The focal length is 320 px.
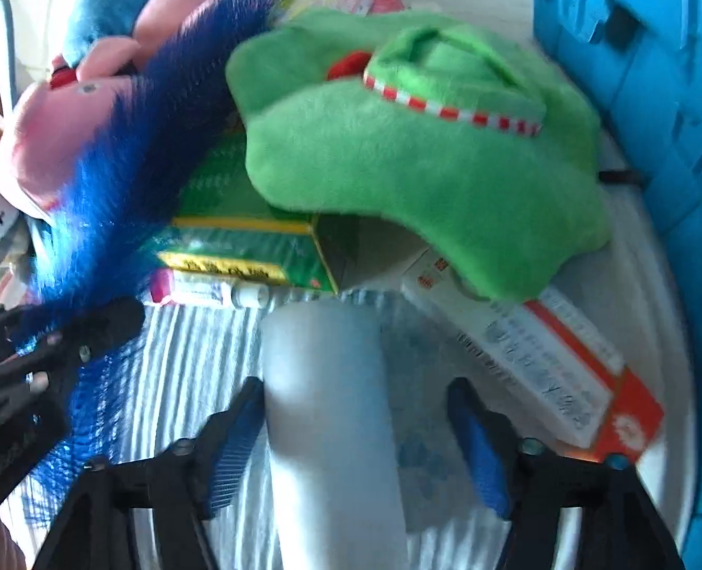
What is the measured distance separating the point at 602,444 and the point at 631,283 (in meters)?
0.086

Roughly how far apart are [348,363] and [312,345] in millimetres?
14

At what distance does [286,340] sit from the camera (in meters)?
0.110

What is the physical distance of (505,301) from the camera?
0.385ft

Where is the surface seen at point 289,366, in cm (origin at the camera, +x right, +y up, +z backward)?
(-2.1, -2.7, -10.4)

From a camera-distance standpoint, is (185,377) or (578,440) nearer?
(578,440)

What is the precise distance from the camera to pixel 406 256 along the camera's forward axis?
6.03 inches

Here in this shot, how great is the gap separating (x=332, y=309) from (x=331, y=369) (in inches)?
0.87

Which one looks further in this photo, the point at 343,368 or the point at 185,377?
the point at 185,377

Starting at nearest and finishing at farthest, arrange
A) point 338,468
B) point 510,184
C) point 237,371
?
point 338,468, point 510,184, point 237,371

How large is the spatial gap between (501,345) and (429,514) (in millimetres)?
73

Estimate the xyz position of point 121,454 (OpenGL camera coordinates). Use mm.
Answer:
(-130, -94, -128)

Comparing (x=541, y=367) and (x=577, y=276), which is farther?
(x=577, y=276)

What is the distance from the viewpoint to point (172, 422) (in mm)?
133

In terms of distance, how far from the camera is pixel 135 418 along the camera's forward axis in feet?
0.450

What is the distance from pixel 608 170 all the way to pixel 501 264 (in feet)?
0.453

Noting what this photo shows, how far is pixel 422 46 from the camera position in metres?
0.127

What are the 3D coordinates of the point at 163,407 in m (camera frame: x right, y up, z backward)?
(-0.097, -0.062, -0.137)

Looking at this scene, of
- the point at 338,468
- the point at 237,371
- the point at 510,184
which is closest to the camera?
the point at 338,468

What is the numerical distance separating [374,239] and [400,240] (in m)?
0.013

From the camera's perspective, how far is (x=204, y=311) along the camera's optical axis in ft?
0.515

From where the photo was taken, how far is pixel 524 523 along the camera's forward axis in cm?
4.4

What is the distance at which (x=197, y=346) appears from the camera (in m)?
0.147
